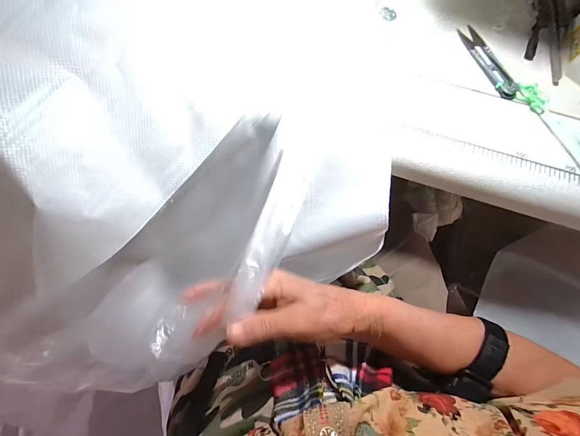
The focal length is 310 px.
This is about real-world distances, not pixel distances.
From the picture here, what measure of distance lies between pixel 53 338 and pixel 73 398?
0.323m

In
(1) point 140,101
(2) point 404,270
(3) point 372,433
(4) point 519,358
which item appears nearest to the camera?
(3) point 372,433

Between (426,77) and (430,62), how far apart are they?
0.70 inches

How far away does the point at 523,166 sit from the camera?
31.4cm

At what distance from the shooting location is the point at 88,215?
28.1 centimetres

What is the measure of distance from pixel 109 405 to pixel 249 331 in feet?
2.690

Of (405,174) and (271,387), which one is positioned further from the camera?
(405,174)

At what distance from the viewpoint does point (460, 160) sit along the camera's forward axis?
0.322 m

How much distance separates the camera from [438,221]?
0.509m

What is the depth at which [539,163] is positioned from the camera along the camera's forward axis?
0.314 meters

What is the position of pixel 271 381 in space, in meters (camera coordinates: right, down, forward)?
(-0.018, 0.158, 0.297)

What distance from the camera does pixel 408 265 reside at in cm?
46.5

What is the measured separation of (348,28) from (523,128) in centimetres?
22.3

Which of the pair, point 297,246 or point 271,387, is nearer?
point 271,387

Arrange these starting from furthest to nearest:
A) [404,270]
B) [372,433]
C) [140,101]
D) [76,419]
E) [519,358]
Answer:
[76,419] → [404,270] → [140,101] → [519,358] → [372,433]

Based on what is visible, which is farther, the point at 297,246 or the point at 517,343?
the point at 297,246

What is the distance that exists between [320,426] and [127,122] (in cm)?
30.4

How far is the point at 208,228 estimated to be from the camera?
0.362m

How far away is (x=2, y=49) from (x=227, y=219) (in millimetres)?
237

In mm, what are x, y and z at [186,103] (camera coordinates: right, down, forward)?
(-107, -118, 316)

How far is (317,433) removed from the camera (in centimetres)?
18.6

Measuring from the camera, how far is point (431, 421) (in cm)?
21.7

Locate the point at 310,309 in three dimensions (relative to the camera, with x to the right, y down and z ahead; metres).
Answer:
(0.017, 0.074, 0.247)
